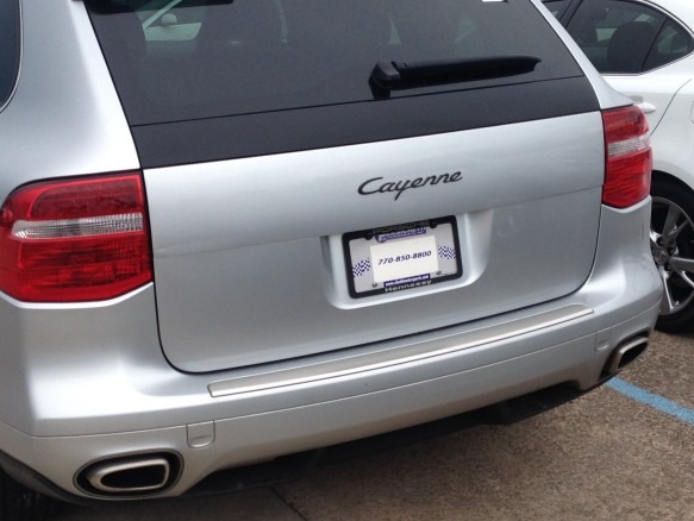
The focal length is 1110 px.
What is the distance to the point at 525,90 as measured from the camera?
3188 mm

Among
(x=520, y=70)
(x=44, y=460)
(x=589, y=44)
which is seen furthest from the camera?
(x=589, y=44)

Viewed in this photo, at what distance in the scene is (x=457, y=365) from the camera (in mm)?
2972

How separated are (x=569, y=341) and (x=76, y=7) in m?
1.63

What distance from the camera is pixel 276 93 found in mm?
2859

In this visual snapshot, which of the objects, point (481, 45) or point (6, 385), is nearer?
point (6, 385)

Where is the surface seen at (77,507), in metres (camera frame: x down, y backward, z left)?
(0.83, -3.70, 0.90)

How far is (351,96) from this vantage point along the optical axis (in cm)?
292

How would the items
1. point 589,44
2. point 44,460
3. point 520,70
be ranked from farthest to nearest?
point 589,44
point 520,70
point 44,460

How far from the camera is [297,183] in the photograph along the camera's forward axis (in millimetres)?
2749

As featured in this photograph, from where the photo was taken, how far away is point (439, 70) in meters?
3.05

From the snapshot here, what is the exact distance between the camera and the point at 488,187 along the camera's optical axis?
3020mm

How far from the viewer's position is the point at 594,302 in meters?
3.28

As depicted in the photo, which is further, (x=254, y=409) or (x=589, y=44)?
(x=589, y=44)

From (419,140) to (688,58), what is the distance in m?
2.70

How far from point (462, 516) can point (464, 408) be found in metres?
0.66

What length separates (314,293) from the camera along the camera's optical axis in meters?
2.82

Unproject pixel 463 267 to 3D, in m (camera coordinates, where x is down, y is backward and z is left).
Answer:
(0.02, -3.04, -0.32)

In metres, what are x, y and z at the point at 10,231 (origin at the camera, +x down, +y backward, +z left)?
(-0.07, -2.66, 0.81)

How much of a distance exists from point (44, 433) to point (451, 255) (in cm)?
116

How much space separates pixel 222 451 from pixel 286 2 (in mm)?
1225

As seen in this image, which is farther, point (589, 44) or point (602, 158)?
point (589, 44)

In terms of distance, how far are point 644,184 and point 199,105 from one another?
1.48m
